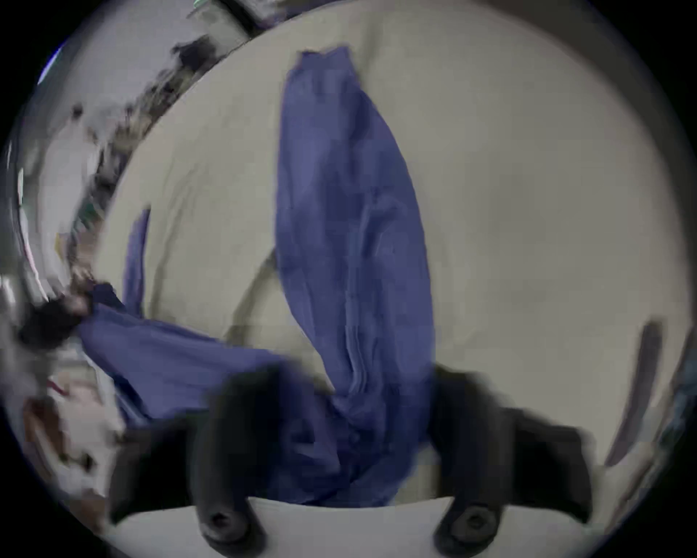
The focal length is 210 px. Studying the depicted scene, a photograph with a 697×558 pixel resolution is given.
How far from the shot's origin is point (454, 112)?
0.120 metres

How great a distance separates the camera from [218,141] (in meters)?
0.189
